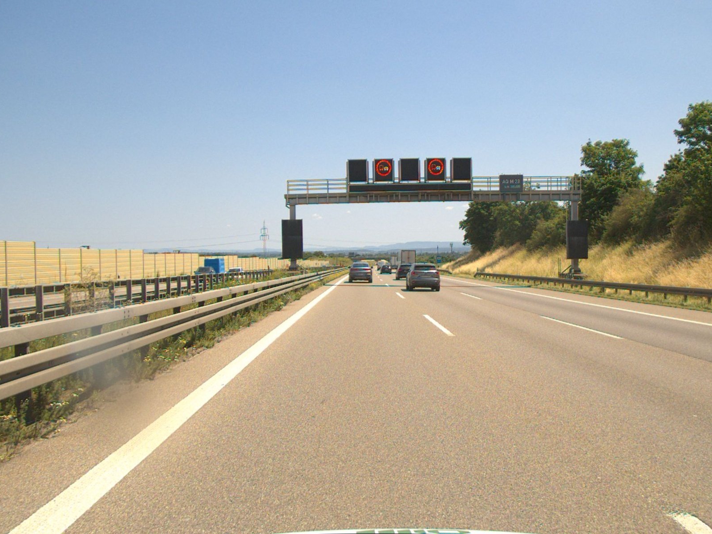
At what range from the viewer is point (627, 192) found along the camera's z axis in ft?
211

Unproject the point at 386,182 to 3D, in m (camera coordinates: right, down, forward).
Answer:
(2.22, -5.86, 52.23)

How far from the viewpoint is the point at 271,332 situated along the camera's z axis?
622 inches

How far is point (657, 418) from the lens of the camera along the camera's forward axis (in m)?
7.03

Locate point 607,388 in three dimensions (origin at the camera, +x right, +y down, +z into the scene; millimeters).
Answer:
(3108, 1436, 8812)

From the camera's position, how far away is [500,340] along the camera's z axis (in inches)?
568

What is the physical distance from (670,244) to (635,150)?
35.9 meters

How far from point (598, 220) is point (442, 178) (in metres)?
19.8

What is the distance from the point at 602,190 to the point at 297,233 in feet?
99.6

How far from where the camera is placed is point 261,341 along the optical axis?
14.0 metres

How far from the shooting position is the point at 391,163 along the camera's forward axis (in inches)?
2047

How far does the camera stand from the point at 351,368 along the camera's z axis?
10.5m

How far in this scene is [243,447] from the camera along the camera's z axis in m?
6.04

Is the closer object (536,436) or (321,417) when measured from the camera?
(536,436)

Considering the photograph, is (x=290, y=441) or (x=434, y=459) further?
(x=290, y=441)

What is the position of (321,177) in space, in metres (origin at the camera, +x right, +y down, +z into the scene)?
(-2.51, -6.24, 52.74)

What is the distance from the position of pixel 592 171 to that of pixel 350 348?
6913cm

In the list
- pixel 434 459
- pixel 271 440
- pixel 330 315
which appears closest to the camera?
pixel 434 459

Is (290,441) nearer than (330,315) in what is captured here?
Yes

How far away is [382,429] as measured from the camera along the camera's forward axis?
21.7ft

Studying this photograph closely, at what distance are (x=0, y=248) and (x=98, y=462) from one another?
56601 mm

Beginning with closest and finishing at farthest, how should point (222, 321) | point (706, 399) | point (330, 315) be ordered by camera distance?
1. point (706, 399)
2. point (222, 321)
3. point (330, 315)

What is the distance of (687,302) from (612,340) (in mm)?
15131
